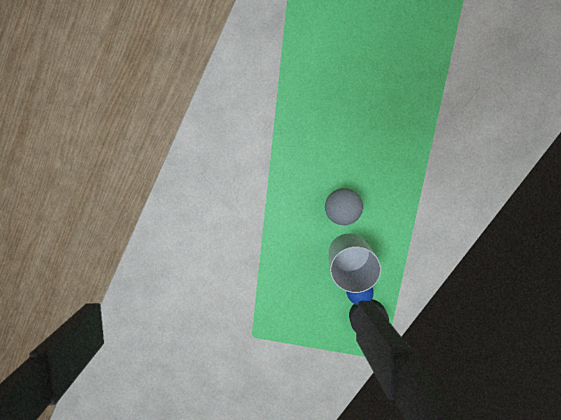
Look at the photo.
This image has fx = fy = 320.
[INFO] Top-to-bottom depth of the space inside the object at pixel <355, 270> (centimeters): 7.3
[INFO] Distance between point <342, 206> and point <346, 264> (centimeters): 12.3
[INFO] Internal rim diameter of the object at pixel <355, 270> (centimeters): 6.8
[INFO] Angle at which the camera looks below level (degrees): 77
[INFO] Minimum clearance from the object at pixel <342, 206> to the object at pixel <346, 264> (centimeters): 2.1
